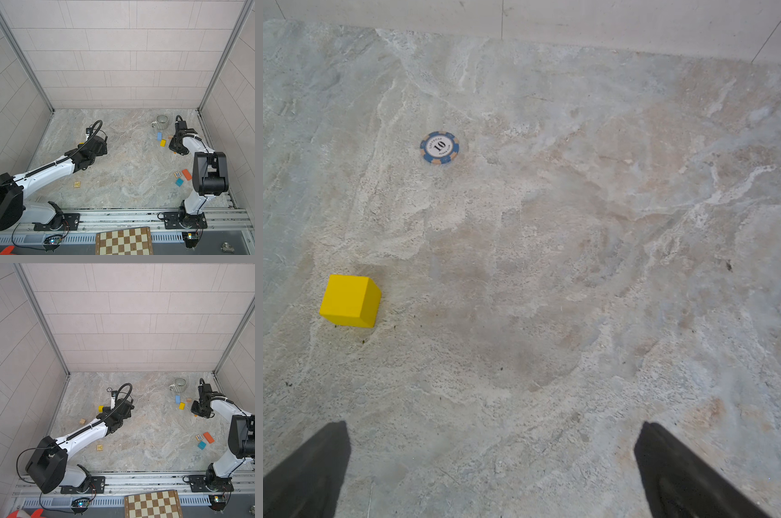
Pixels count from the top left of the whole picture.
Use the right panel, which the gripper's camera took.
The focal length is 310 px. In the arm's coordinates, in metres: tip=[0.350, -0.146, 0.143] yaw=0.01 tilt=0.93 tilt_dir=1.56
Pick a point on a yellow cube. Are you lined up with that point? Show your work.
Yellow cube: pixel (350, 300)
Spot straight below the gripper: (486, 432)
Error right in the image ≈ -0.098 m
Error up in the image ≈ 0.082 m
Image right, in the arm's axes = (cos(yaw), sin(yaw)) = (cos(0.01), sin(0.01)) = (1.000, 0.010)
Image up, in the arm's axes = (-sin(yaw), cos(yaw)) = (-0.010, 1.000)
Move = error right · image right + error up · image up = -0.098 · (1.000, 0.010) + 0.082 · (-0.010, 1.000) = (-0.099, 0.081) m
Goal = tip + move = (0.350, -0.146) + (-0.099, 0.081) = (0.251, -0.065) m
Length of the move = √((-0.099)² + 0.081²) = 0.128 m
Lined up (within 0.02 m)? 0.128 ≥ 0.02, so no
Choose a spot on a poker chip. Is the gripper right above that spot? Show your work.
Poker chip: pixel (440, 147)
Spot straight below the gripper: (486, 432)
Error right in the image ≈ -0.047 m
Error up in the image ≈ 0.247 m
Image right, in the arm's axes = (cos(yaw), sin(yaw)) = (cos(0.01), sin(0.01)) = (1.000, 0.010)
Image up, in the arm's axes = (-sin(yaw), cos(yaw)) = (-0.010, 1.000)
Move = error right · image right + error up · image up = -0.047 · (1.000, 0.010) + 0.247 · (-0.010, 1.000) = (-0.049, 0.247) m
Goal = tip + move = (0.350, -0.146) + (-0.049, 0.247) = (0.301, 0.101) m
Length of the move = √((-0.049)² + 0.247²) = 0.252 m
Lined up (within 0.02 m)? 0.252 ≥ 0.02, so no
